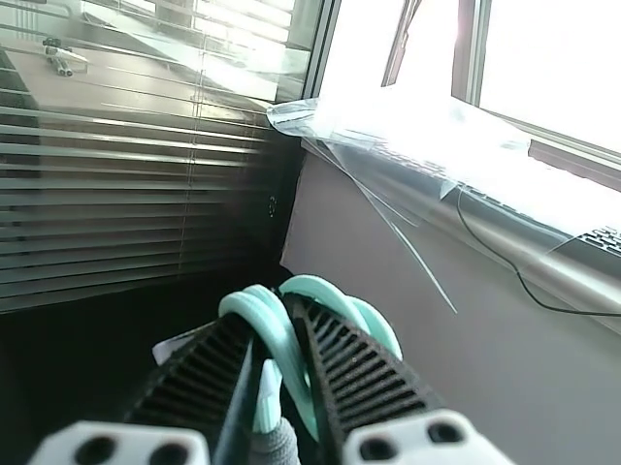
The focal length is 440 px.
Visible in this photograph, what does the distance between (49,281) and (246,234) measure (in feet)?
1.044

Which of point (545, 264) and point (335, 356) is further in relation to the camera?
point (545, 264)

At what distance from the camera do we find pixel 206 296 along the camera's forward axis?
28.11 inches

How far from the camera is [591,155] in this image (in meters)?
0.822

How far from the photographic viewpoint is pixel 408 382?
92 mm

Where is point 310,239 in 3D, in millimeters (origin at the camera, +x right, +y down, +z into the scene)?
(-21, 13, 775)

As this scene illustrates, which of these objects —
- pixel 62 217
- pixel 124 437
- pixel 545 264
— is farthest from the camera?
pixel 62 217

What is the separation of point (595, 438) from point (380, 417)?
457mm

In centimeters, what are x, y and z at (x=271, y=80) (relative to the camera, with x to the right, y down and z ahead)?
(-8.1, -24.3, 70.1)

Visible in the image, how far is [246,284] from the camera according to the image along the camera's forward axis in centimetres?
77.6

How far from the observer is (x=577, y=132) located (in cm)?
84.3

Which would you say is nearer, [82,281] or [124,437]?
[124,437]

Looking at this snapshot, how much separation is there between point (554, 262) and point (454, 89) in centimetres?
62.8

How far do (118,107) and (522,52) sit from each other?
756 millimetres

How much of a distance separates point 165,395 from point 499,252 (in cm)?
42.4

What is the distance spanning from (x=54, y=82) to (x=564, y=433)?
0.691 metres

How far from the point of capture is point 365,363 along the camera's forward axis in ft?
0.322

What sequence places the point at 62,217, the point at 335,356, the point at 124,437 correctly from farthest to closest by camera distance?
the point at 62,217, the point at 335,356, the point at 124,437

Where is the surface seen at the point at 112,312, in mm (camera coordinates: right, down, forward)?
(-299, 114, 626)

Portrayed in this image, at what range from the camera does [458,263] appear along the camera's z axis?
528 mm

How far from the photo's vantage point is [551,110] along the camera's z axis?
0.872m

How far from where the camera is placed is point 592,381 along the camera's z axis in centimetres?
42.1

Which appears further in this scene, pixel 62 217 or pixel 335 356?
pixel 62 217
